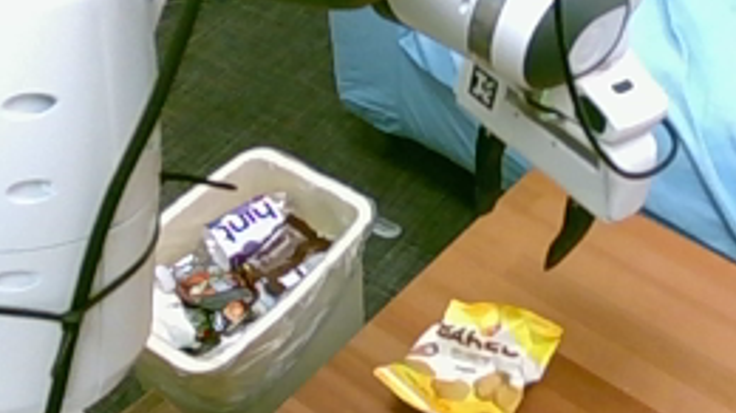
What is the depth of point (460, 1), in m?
0.739
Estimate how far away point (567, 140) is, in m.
0.886
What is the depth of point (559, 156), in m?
0.897
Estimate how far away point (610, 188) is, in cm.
85.9
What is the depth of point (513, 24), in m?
0.721
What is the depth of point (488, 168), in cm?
98.7
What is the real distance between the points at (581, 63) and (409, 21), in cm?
12.7
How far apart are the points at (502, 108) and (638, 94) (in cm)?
13.4
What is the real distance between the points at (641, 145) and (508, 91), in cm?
13.3
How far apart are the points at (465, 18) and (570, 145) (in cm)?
18.3
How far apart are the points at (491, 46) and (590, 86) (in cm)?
12.2
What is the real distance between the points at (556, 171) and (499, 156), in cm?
8.2
